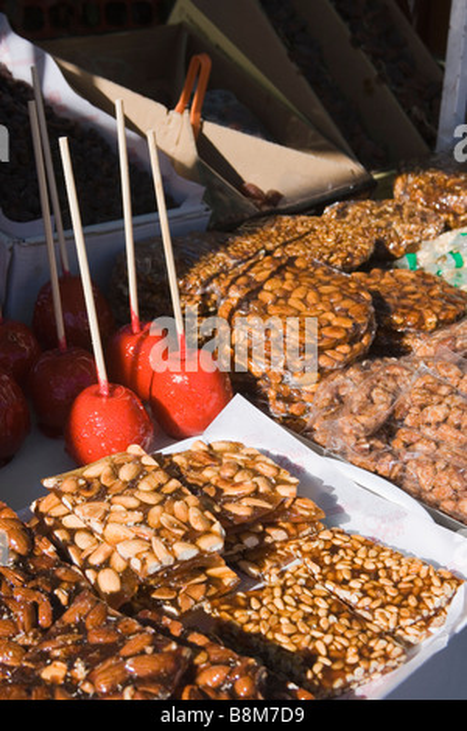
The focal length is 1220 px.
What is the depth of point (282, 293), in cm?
101.1
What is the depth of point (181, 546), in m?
0.786
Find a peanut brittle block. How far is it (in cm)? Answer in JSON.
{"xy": [122, 571], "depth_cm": 78.1}
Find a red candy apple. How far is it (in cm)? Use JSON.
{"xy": [189, 394], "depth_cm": 97.6}
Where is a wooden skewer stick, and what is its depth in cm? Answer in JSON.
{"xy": [84, 268], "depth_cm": 88.3}
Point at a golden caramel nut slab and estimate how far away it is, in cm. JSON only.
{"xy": [307, 635], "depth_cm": 78.4}
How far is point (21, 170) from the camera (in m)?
1.179
